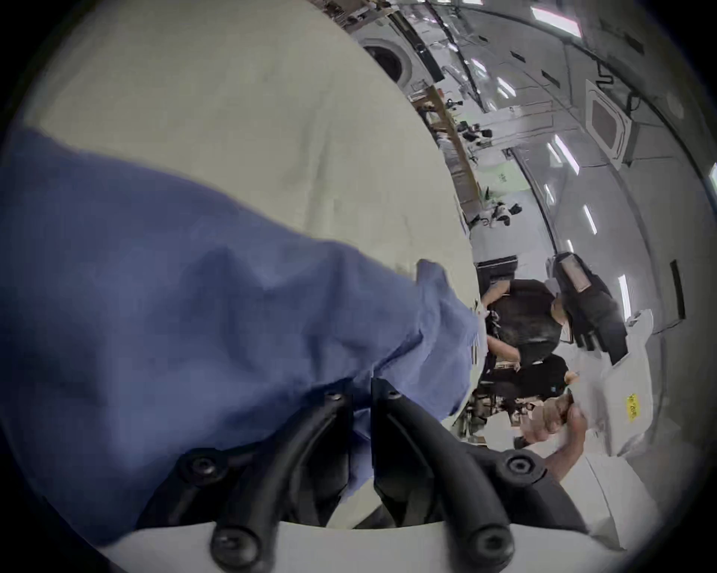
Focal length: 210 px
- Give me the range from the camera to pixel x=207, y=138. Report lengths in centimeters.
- about 11.7 centimeters
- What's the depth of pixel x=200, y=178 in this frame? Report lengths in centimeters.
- about 11.9 centimeters
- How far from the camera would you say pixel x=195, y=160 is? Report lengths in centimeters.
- about 11.1 centimeters
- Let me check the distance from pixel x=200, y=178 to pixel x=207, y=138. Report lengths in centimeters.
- about 4.1 centimeters
